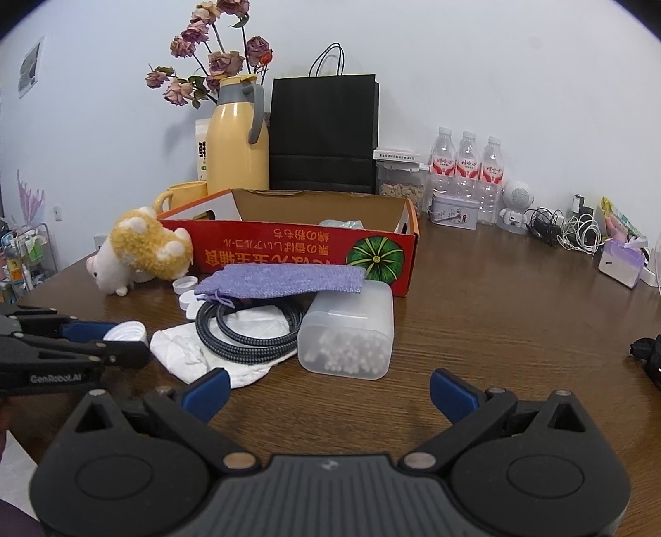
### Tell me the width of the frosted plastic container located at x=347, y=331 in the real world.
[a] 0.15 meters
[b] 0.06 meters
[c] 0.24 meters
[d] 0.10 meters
b

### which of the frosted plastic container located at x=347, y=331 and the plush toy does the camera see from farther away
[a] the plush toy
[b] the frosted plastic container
a

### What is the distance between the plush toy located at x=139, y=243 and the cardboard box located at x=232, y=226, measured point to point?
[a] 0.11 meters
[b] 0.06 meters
a

